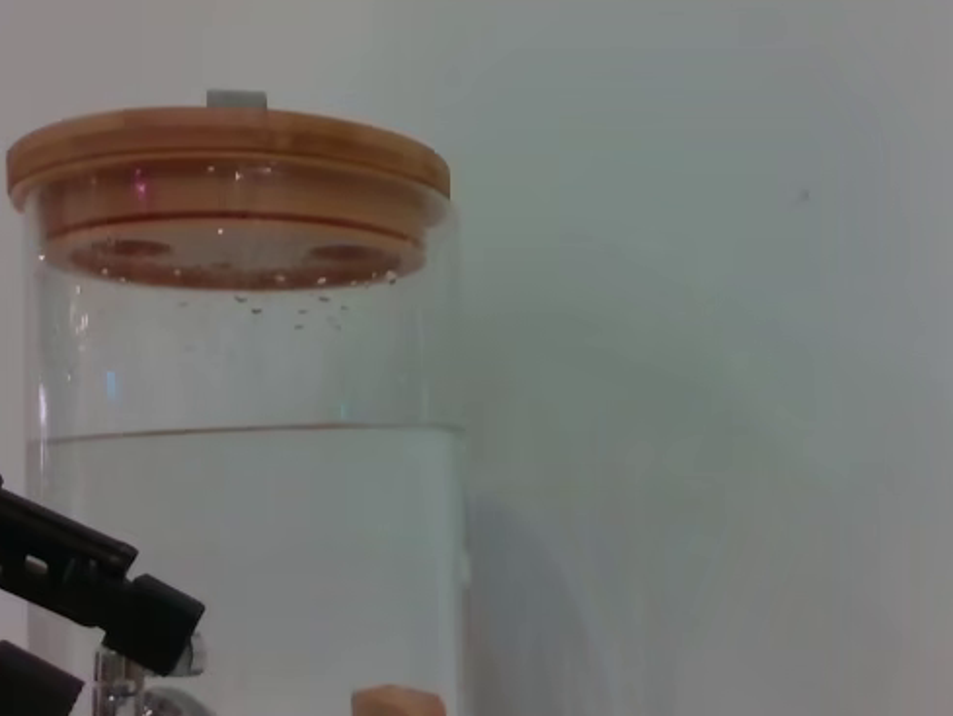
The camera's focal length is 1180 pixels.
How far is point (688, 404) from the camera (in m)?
0.48
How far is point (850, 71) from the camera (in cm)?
45.6
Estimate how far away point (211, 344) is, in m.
0.37
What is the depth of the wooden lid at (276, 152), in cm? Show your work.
Real size ≈ 13.6 cm
Endpoints: (6, 160), (429, 148)
Size in the image = √((429 − 6)² + (160 − 148)²) = 423 px
Depth = focal length × real size ÷ size in the image = 1180 × 13.6 ÷ 423 = 37.9 cm
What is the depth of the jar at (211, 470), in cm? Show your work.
Real size ≈ 14.0 cm
Endpoints: (28, 481), (460, 456)
Size in the image = √((460 − 28)² + (481 − 456)²) = 433 px
Depth = focal length × real size ÷ size in the image = 1180 × 14.0 ÷ 433 = 38.2 cm
